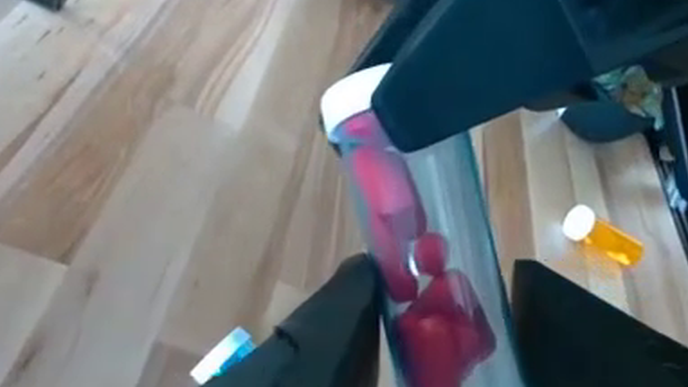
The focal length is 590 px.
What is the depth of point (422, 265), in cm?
9.6
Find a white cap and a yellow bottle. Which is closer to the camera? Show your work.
White cap: at (346, 99), depth: about 10.3 cm
Yellow bottle: at (586, 229), depth: about 44.6 cm
Compare the depths: 10.3 < 44.6
Closer to the camera: white cap
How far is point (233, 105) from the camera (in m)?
0.35
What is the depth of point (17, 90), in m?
0.29
